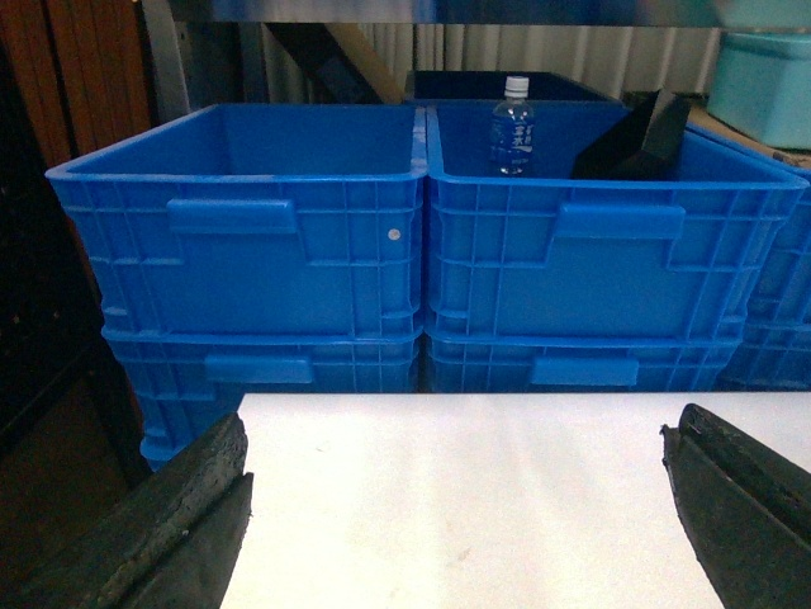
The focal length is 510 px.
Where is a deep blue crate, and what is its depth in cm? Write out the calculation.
Pixel: (241, 218)
Opposite edges: (70, 216), (420, 222)
Size in pixels = √((420 − 70)² + (222 − 216)²) = 350 px
True size ≈ 29.3 cm
Depth = focal length × true size ÷ size in pixels = 510 × 29.3 ÷ 350 = 42.7 cm
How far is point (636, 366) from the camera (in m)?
0.495
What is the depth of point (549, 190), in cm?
41.3
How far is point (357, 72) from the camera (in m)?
1.183
